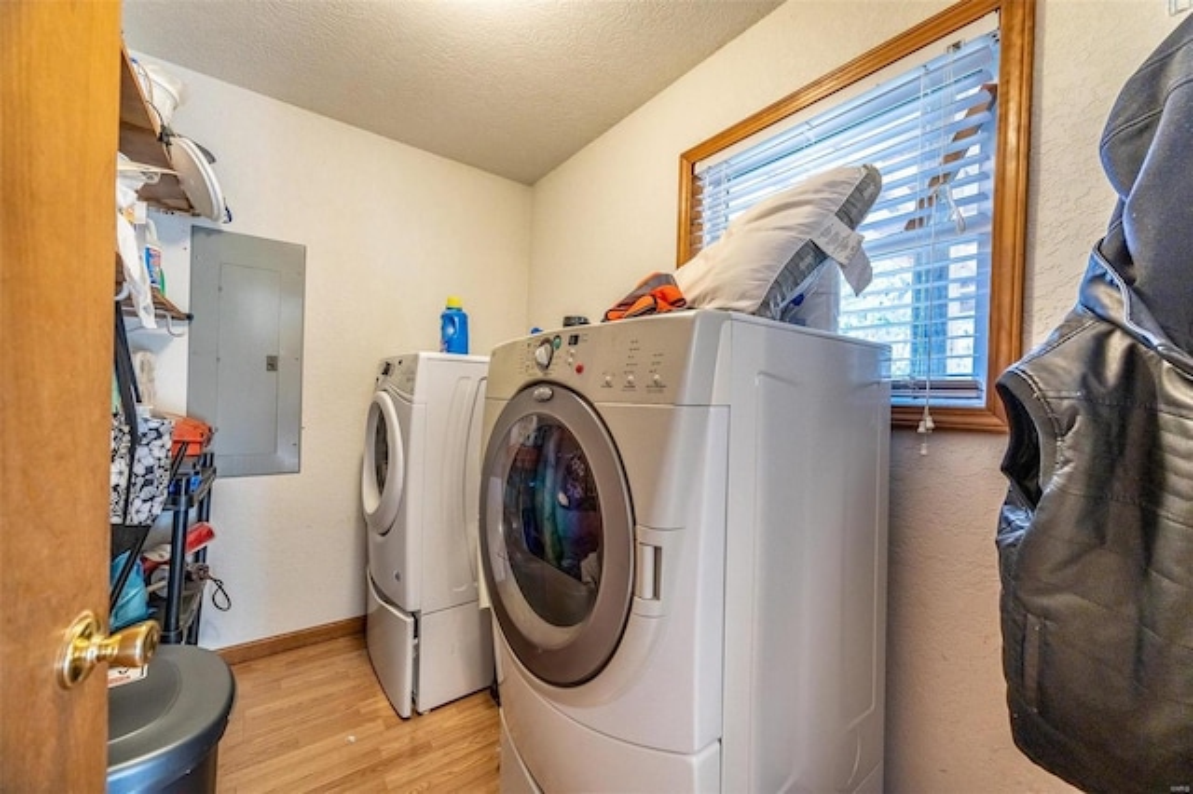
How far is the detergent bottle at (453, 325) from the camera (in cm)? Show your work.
Endpoints: (455, 295), (455, 354)
Actual span ≈ 27.9 cm
Apparent span = 354 − 295 = 59 px
Focal length ≈ 490 px
Distance = focal length × actual span / apparent span = 490 × 27.9 / 59 = 231.7 cm
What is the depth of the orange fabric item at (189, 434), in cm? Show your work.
Endpoints: (171, 435), (212, 435)
Actual span ≈ 12.2 cm
Apparent span = 212 − 171 = 41 px
Distance = focal length × actual span / apparent span = 490 × 12.2 / 41 = 145.8 cm
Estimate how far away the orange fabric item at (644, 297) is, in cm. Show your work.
Endpoints: (603, 315), (686, 301)
Actual span ≈ 19.6 cm
Apparent span = √((686 − 603)² + (315 − 301)²) = 84 px
Distance = focal length × actual span / apparent span = 490 × 19.6 / 84 = 114.3 cm
